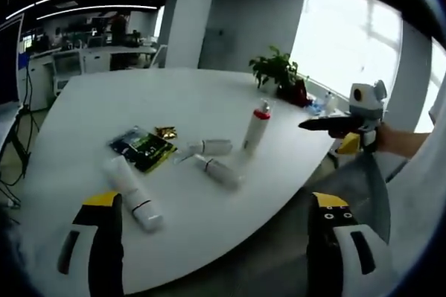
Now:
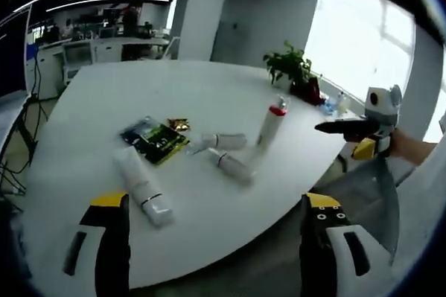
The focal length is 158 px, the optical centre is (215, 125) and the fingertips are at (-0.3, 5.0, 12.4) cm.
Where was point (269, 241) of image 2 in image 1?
[261, 243]
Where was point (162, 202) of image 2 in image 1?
[153, 208]
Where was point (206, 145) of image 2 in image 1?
[193, 152]
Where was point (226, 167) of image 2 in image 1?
[213, 172]
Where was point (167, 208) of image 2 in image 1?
[158, 214]
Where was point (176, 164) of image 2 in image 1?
[165, 171]
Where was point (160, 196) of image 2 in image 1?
[150, 202]
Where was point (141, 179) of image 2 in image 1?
[131, 186]
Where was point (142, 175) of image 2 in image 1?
[132, 183]
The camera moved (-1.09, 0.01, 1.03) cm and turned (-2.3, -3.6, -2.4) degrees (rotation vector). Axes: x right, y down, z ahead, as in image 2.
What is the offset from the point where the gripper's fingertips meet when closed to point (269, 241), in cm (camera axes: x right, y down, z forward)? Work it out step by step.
In image 1: (261, 243)
Lens distortion: too large to triangulate
Depth ≈ 22.5 cm
Right of the camera ≈ 10.1 cm
Down from the camera ≈ 22.0 cm
From the fingertips = (right, down, depth) - fingertips = (10.1, 22.0, 22.5) - (-0.3, 5.0, 12.4) = (10.4, 17.0, 10.1) cm
Between the fingers? no
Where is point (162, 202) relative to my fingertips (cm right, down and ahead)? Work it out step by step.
In image 1: (153, 208)
Lens distortion: too large to triangulate
Depth ≈ 22.1 cm
Right of the camera ≈ -8.4 cm
Down from the camera ≈ 12.3 cm
From the fingertips = (right, down, depth) - fingertips = (-8.4, 12.3, 22.1) - (-0.3, 5.0, 12.4) = (-8.1, 7.3, 9.7) cm
Between the fingers? no
